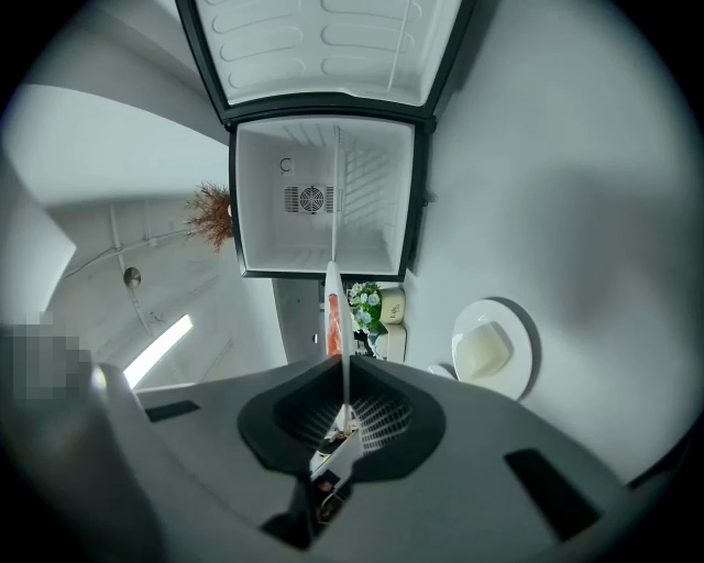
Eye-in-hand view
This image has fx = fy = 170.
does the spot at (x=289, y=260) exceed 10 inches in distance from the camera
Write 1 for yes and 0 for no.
1

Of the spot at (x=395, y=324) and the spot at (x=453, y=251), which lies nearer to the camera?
The spot at (x=453, y=251).

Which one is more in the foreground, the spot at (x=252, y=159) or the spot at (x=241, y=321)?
The spot at (x=252, y=159).

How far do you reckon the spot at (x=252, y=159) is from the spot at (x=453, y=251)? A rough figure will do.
21 inches.

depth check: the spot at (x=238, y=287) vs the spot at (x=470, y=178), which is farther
The spot at (x=238, y=287).

